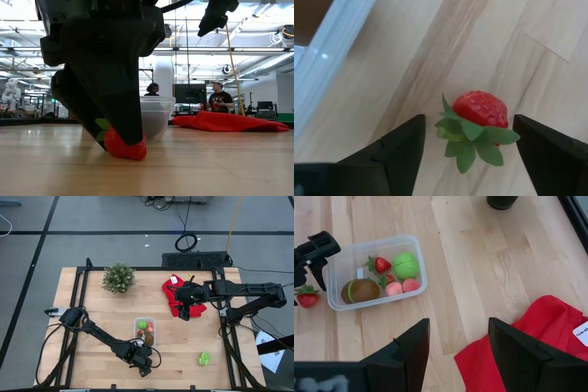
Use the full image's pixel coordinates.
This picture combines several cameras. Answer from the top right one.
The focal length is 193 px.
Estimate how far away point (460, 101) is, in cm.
10.0
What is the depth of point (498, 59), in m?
0.12
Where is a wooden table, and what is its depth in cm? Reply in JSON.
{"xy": [558, 53], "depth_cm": 12.8}
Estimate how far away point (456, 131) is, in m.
0.09
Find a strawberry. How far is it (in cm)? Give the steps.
Pixel: (473, 118)
Opposite edges: (469, 92), (483, 160)
Size in pixels = sqrt((483 - 469)^2 + (160 - 92)^2) = 69 px
True size: about 3.5 cm
Depth = focal length * true size / size in pixels = 193 * 3.5 / 69 = 9.8 cm
